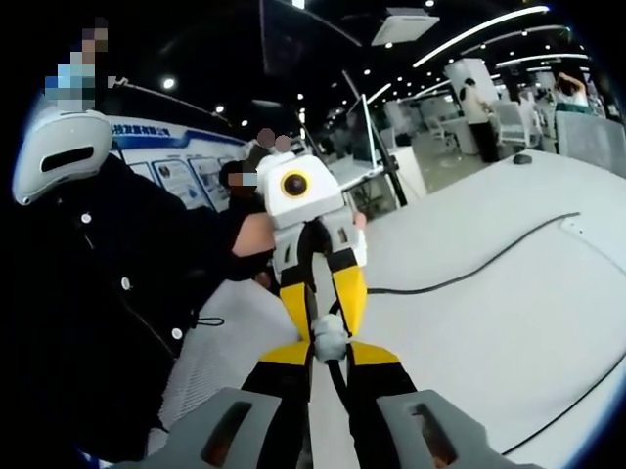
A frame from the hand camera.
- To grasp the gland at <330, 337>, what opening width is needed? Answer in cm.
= 1.9
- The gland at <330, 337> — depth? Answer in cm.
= 11.0
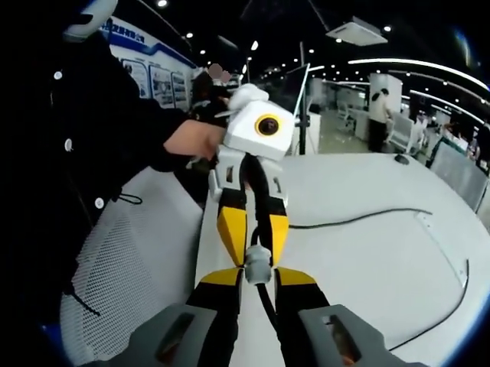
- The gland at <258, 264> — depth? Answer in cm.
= 10.7
